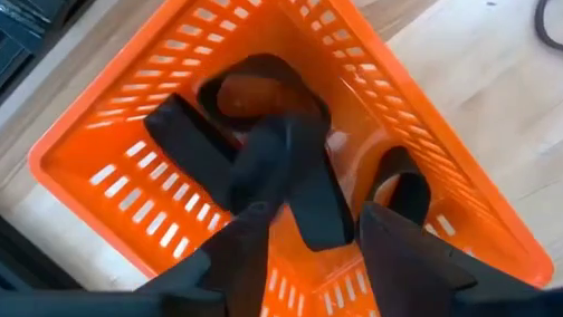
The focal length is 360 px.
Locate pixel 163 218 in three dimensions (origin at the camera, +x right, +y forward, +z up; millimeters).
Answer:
(-49, 150, -25)

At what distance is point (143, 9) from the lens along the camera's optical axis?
0.156 metres

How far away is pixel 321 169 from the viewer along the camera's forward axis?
0.149 m

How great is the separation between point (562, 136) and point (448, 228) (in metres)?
0.068

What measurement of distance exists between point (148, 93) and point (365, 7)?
0.096 metres

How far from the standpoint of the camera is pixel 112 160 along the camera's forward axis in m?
0.146

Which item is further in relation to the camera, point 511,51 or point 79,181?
point 511,51

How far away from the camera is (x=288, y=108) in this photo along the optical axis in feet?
0.483

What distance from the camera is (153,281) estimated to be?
61 mm

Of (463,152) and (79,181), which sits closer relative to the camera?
(463,152)

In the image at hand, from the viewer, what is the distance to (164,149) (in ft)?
0.518

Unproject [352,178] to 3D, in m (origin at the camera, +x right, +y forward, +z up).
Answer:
(0.034, 0.174, -0.009)

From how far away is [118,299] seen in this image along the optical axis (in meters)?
0.035

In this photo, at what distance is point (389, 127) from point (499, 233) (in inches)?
2.39

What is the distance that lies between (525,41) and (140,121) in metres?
0.170

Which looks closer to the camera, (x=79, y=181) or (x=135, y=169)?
(x=79, y=181)

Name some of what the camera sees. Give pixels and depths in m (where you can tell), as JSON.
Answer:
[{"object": "black band", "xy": [289, 171]}, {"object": "orange basket", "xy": [83, 145], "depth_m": 0.131}]

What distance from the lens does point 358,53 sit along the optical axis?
0.114 metres
